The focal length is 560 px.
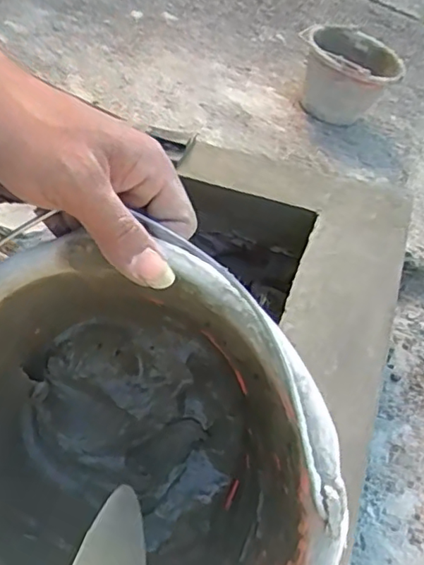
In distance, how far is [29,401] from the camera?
15.36 inches

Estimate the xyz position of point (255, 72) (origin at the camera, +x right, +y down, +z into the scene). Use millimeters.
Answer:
(116, -581, 1559)

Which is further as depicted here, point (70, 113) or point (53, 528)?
point (53, 528)

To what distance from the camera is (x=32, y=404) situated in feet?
1.286

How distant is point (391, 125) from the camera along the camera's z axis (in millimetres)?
1588

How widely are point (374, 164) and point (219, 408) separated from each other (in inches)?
45.20

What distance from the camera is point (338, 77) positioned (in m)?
1.365

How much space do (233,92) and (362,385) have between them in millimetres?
1008

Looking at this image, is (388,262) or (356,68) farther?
(356,68)

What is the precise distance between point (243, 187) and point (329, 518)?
0.726 meters

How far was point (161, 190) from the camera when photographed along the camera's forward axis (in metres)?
0.264

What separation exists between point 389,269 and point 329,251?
8.7cm

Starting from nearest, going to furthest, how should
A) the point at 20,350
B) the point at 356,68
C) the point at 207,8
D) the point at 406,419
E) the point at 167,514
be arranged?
the point at 20,350
the point at 167,514
the point at 406,419
the point at 356,68
the point at 207,8

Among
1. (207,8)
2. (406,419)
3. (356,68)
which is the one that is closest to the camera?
(406,419)

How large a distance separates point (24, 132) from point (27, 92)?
0.070ft

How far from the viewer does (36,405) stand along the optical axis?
394 millimetres

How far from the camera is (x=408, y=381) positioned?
41.23 inches

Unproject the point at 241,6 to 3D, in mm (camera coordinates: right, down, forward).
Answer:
(96, -923, 1883)

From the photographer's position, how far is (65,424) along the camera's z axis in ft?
1.321

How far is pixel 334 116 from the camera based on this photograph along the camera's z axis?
4.882 ft

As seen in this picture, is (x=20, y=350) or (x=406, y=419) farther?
(x=406, y=419)

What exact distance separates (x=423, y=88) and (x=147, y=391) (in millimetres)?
1723

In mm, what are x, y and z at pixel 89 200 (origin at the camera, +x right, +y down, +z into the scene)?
(-52, -35, 233)
